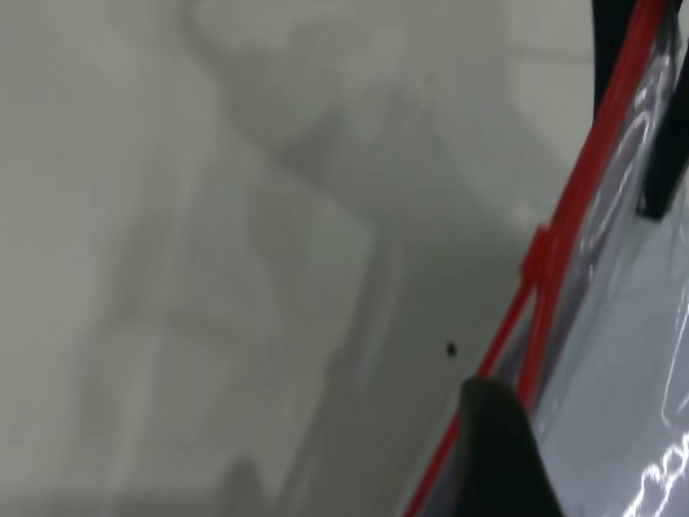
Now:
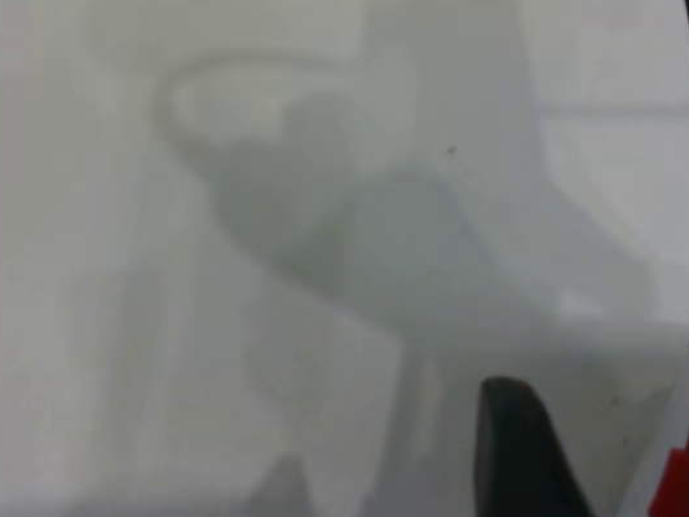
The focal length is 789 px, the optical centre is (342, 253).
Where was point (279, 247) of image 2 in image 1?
[277, 142]
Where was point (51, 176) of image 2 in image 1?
[89, 67]
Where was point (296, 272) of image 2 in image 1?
[290, 163]
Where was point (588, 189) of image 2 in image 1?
[546, 120]
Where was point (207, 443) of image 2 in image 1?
[206, 290]
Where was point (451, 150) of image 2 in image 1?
[431, 77]
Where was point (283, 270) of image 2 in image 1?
[279, 161]
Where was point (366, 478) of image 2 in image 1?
[334, 330]
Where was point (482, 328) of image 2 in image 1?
[442, 224]
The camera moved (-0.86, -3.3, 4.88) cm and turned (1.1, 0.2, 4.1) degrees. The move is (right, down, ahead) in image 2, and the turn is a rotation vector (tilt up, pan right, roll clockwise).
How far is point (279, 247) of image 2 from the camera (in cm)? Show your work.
Same point in image 1: (277, 142)
Lens distortion: small
With the camera's turn undone = (277, 142) rotated by (-1.1, -0.2, -4.1) degrees = (267, 162)
Parallax in y = 162 − 247 = -85 px
Pixels from centre = 162 − 253 = -91 px
Depth = (focal length × move down − pixels from centre × move ahead) ÷ parallax = (789 × (-3.3) − (-91) × 4.88) ÷ (-85) = (-2603.7 − (-444.08)) ÷ (-85) = -2159.62 ÷ (-85) = 25.4 cm
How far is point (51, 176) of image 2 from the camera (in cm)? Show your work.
Same point in image 1: (89, 67)
Lens distortion: small
With the camera's turn undone = (89, 67) rotated by (-1.1, -0.2, -4.1) degrees = (75, 101)
Parallax in y = 101 − 176 = -75 px
Pixels from centre = 101 − 253 = -152 px
Depth = (focal length × move down − pixels from centre × move ahead) ÷ parallax = (789 × (-3.3) − (-152) × 4.88) ÷ (-75) = (-2603.7 − (-741.76)) ÷ (-75) = -1861.94 ÷ (-75) = 24.8 cm
